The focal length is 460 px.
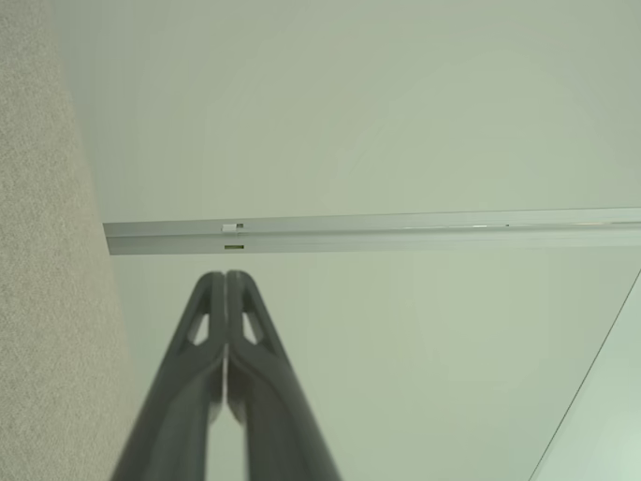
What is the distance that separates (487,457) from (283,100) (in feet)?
3.459

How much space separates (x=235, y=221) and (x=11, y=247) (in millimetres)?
565

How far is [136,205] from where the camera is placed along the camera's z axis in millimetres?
752

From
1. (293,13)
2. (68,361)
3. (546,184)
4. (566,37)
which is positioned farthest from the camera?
(546,184)

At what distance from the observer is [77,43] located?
60.6 cm

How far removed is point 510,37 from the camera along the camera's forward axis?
73.5cm

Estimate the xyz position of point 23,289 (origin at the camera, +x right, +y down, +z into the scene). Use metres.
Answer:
(-0.182, 0.030, 0.252)

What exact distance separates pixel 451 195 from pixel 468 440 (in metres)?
0.685

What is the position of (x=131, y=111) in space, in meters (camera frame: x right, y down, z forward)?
(-0.287, -0.202, 0.670)

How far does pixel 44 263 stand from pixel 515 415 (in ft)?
3.851

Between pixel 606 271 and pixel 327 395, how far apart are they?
0.596 metres

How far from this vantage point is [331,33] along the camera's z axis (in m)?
0.679

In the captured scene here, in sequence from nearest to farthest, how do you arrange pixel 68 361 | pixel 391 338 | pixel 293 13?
pixel 68 361 → pixel 293 13 → pixel 391 338

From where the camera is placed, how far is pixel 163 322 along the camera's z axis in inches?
35.07

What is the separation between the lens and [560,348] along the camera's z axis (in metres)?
1.085

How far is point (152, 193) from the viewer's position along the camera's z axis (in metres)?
0.746

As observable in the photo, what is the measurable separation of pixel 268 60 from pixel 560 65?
1.415ft

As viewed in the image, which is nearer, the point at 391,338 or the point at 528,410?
the point at 391,338

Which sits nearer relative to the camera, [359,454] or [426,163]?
[426,163]

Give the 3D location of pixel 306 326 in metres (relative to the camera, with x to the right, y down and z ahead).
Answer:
(-0.028, 0.175, 0.954)

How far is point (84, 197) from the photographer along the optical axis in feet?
1.246

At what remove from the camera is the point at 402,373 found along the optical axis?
106.0cm

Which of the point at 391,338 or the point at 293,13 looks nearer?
the point at 293,13
